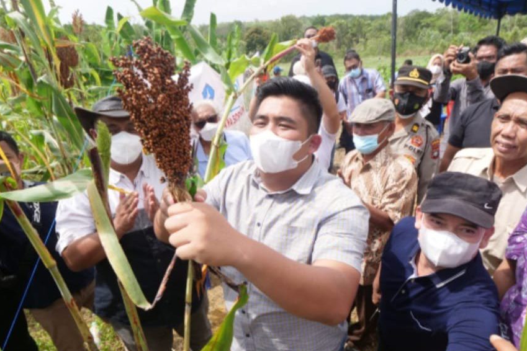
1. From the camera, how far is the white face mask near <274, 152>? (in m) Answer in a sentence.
From where the picture was taken, the white face mask near <274, 152> is about 1.060 m away.
